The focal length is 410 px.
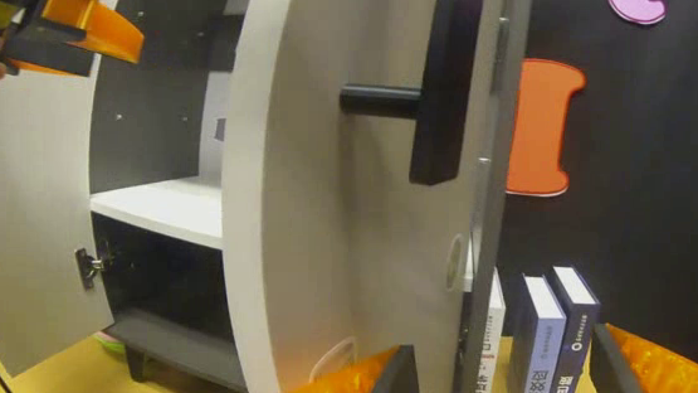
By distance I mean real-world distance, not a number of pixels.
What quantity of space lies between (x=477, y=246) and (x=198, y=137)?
0.611 m

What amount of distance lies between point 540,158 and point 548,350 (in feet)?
1.452

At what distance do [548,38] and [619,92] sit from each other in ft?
0.662

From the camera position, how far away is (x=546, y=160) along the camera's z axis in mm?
715

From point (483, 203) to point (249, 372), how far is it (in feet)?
0.862

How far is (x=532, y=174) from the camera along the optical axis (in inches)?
28.54

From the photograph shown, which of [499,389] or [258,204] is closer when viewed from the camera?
[258,204]

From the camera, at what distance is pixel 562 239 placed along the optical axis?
0.747 meters

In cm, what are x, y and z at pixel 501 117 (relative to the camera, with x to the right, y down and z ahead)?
(12.3, -7.4, 30.5)

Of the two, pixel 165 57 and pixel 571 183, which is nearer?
pixel 165 57

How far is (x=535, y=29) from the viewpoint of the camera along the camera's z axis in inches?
26.90

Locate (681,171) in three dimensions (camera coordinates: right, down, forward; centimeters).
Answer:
(69.8, -5.2, 63.6)

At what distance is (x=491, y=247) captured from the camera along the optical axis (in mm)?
327

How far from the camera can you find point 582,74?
0.677 metres

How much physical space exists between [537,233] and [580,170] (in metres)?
0.177

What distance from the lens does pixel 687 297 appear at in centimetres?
66.6

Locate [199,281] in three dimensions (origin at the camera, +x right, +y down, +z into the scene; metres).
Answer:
(-0.305, 0.183, 0.736)

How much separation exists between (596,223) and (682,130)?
31.2 centimetres

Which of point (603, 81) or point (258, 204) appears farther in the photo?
point (603, 81)

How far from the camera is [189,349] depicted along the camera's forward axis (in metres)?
0.516

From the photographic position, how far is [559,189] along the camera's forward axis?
0.723 m
